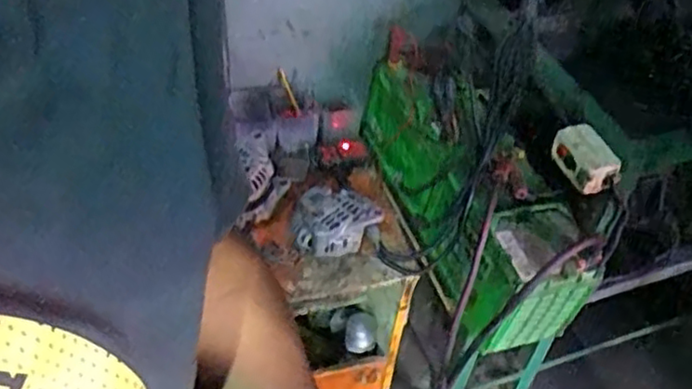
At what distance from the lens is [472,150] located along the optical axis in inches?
48.94

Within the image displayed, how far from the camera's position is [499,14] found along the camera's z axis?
1.302 metres

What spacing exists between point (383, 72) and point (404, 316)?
500 mm

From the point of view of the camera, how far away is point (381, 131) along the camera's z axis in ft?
4.684

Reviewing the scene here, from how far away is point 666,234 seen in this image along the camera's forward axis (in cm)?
144.8

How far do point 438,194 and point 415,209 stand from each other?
73mm

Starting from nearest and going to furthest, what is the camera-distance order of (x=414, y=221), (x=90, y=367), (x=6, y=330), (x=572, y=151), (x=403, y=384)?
(x=6, y=330) < (x=90, y=367) < (x=572, y=151) < (x=414, y=221) < (x=403, y=384)

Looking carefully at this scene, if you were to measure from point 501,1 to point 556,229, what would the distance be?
45.5cm

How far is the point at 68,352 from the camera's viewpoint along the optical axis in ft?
0.725

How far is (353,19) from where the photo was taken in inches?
52.57

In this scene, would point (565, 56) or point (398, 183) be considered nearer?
point (565, 56)

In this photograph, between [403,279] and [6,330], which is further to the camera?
[403,279]

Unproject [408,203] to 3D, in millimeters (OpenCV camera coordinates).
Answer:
(128, 18, 1373)

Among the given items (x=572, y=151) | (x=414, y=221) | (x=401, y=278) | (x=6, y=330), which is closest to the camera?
(x=6, y=330)

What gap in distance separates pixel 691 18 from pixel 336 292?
78.5 centimetres

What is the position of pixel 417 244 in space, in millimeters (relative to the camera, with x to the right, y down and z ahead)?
(142, 100, 1350)

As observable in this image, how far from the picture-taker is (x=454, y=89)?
50.40 inches

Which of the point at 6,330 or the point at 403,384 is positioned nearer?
the point at 6,330

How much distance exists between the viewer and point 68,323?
21.9cm

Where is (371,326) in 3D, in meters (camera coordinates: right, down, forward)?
(0.054, 0.278, 1.423)

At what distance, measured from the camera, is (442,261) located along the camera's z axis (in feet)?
4.224

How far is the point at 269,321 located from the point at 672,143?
39.55 inches

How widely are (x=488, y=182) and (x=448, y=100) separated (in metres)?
0.183
